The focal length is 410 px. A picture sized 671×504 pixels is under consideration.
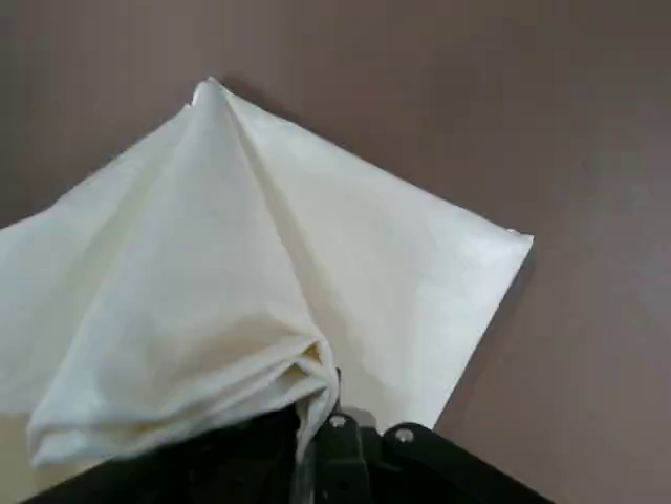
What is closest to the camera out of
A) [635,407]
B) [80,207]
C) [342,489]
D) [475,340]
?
[342,489]

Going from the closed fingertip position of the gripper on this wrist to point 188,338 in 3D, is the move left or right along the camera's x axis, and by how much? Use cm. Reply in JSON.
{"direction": "left", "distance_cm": 3.9}

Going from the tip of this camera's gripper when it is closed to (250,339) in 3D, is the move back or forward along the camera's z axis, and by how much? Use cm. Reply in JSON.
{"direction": "back", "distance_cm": 2.1}

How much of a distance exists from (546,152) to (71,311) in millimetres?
222

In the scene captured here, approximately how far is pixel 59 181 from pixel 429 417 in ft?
0.723

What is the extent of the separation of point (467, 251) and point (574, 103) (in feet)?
0.309

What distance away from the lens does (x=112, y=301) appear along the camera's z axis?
5.22 inches

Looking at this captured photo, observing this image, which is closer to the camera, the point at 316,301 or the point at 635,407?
the point at 316,301

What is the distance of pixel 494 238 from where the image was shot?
0.605ft

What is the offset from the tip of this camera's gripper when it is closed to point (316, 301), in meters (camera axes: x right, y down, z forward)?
(0.000, -0.033, 0.009)

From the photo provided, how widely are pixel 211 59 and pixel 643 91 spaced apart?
0.690ft

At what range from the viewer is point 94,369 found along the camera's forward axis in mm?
129

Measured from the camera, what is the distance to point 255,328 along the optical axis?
0.136 m

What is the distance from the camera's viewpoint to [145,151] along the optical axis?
16.4 cm

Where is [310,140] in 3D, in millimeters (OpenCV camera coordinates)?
(-11, -49, 168)

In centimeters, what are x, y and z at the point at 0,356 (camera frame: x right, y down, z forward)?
(-12.6, 3.7, 15.2)

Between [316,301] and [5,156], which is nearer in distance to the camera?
[316,301]

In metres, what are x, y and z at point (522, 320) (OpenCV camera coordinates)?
(0.099, 0.033, 0.216)

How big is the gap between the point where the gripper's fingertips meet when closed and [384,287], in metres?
0.051

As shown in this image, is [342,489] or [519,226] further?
[519,226]

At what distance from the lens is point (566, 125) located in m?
0.199

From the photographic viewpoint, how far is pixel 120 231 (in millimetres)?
150

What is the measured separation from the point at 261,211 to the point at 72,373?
0.271 feet

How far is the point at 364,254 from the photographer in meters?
0.171

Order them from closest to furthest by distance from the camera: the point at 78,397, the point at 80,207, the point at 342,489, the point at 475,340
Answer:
the point at 342,489 < the point at 78,397 < the point at 80,207 < the point at 475,340

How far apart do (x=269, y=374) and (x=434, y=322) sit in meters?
0.090

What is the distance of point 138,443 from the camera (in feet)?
0.324
